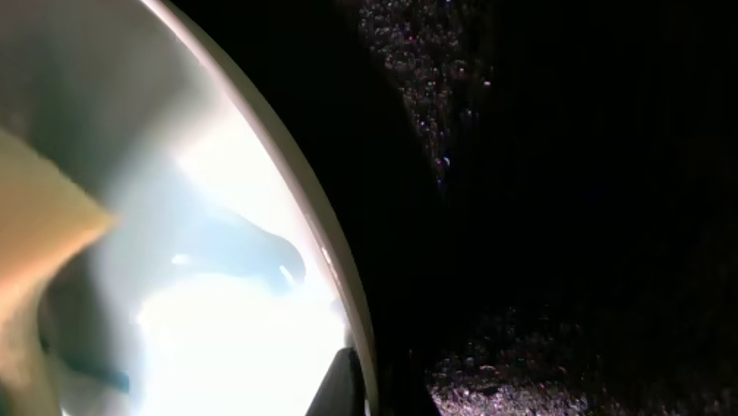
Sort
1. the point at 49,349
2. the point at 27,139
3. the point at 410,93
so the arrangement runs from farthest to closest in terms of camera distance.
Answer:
the point at 49,349 > the point at 27,139 > the point at 410,93

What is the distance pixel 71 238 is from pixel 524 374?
4.16 inches

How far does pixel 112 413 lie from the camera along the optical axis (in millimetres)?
130

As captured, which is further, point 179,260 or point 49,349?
point 49,349

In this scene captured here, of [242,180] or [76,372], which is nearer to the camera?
[242,180]

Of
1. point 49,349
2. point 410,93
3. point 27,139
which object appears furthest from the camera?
point 49,349

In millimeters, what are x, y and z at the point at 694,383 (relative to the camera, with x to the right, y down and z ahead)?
(57, 31, 84)

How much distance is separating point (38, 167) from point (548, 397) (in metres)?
0.123

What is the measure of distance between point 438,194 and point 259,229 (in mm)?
35

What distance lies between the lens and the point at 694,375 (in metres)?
0.083

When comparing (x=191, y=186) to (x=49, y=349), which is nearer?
(x=191, y=186)

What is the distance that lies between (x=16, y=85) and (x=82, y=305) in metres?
0.055

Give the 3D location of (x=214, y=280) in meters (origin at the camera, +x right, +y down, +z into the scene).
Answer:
(-0.033, 0.016, 0.101)

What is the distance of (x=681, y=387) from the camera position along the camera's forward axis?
0.278 ft

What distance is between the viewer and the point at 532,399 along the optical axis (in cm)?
9.5

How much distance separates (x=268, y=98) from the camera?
85mm

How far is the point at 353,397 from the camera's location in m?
0.073

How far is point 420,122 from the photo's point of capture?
0.085m

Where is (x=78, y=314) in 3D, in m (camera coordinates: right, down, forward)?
(-0.075, 0.028, 0.121)

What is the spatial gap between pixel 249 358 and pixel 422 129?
6.3 cm

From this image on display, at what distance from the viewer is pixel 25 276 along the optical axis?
0.383 ft

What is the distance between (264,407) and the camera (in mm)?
109

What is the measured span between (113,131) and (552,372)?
101mm
